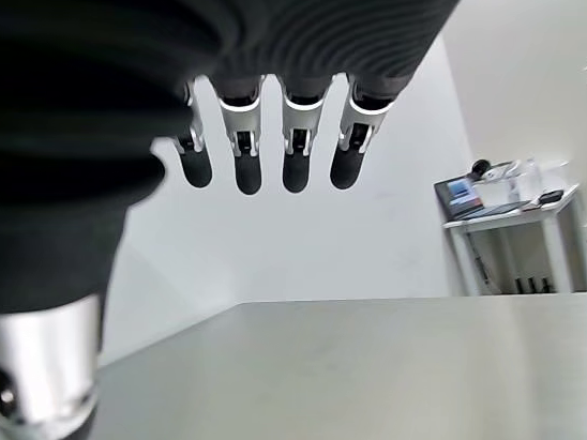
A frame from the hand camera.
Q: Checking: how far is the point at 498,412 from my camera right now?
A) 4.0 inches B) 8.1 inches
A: B
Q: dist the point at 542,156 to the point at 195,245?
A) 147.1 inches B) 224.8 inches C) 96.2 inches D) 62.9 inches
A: D
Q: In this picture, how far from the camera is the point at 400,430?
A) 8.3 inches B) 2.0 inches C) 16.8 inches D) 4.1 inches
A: A
